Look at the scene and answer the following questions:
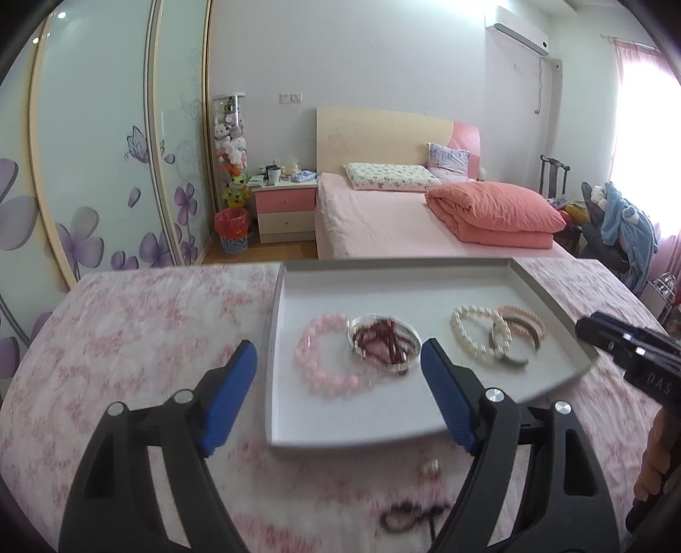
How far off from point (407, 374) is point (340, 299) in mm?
117

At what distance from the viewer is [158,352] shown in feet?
0.69

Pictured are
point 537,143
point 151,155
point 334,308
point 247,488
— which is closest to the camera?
point 247,488

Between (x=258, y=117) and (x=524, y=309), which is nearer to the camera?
(x=524, y=309)

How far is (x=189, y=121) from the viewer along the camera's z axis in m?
1.33

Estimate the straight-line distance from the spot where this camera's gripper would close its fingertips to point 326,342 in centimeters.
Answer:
10.9

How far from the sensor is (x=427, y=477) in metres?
0.13

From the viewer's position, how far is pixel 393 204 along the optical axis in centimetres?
145.7

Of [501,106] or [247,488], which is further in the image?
[501,106]

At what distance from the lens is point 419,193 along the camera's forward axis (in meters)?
1.68

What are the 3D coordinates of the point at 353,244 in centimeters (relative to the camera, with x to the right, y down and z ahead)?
(5.8, -13.4, 105.8)

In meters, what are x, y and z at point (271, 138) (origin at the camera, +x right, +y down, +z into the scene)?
(-0.542, -1.108, 1.820)

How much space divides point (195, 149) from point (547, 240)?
7.636ft

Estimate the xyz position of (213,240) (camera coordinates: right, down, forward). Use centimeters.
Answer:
(-103.4, -30.5, 194.9)

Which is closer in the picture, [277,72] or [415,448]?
[415,448]

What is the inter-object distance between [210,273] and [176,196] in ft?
4.49

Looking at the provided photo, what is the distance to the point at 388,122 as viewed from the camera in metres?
1.81

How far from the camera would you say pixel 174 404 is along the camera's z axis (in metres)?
0.06

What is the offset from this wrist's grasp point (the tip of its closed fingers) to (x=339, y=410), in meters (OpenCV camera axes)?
(0.000, 0.067, 0.050)

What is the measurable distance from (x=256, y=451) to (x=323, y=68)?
7.353 feet

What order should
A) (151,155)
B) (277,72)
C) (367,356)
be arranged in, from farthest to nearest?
(277,72)
(151,155)
(367,356)

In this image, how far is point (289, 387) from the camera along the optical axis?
19.4 cm

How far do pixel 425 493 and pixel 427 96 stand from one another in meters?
2.44

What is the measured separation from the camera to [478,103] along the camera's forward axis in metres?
1.78

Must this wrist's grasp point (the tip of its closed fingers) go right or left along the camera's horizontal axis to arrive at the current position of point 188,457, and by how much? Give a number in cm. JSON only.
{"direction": "left", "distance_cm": 3.8}

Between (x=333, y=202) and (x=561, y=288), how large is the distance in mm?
1282

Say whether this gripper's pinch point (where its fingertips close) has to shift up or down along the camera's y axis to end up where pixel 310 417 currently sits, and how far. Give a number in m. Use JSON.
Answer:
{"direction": "down", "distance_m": 0.069}
